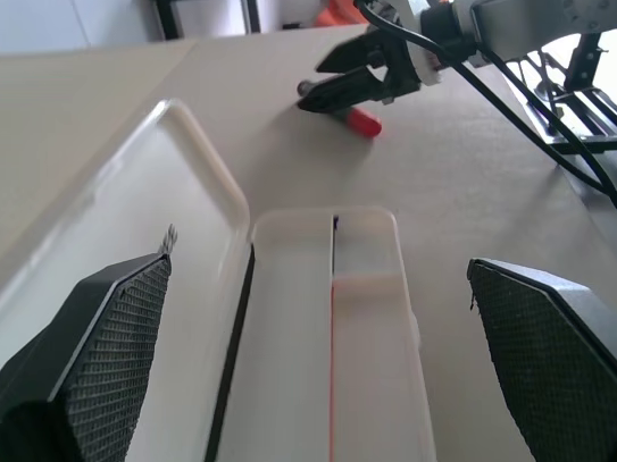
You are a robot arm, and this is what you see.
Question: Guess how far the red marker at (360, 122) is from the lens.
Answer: 39.0 cm

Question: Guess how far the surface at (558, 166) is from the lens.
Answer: 32.4 cm

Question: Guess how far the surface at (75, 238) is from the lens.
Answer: 15.5 cm

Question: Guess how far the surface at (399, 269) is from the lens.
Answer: 25.0 cm

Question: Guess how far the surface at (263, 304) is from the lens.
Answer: 23.9 cm

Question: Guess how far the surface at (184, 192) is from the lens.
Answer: 24.1 cm

